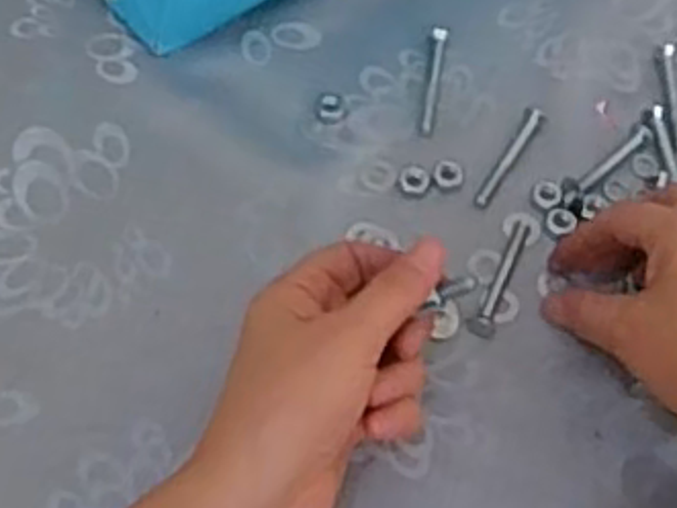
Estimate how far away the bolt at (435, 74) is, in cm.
54.8
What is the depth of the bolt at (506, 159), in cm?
52.8
